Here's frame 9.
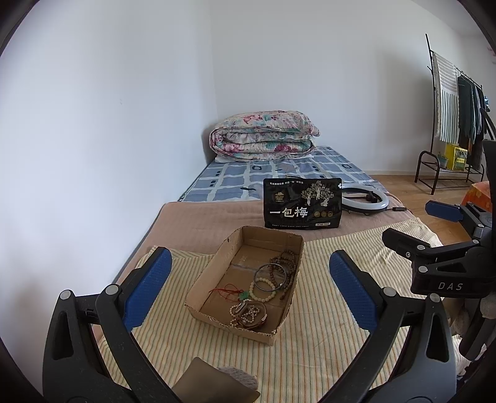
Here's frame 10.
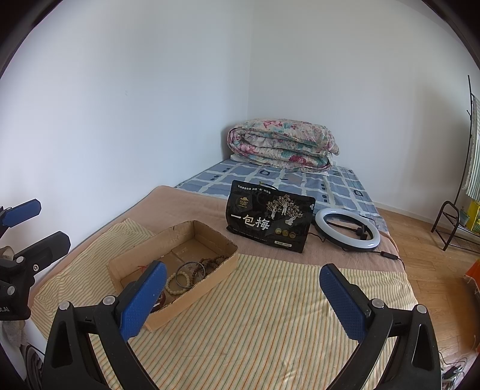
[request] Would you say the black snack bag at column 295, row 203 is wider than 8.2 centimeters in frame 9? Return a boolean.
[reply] True
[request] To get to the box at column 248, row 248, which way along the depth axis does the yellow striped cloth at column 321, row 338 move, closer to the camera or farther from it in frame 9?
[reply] farther
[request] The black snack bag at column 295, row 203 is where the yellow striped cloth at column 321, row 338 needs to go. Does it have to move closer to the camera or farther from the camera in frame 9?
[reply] farther
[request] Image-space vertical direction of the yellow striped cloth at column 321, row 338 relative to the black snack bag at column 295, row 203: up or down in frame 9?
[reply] down
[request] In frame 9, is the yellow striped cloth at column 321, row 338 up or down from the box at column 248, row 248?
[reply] down
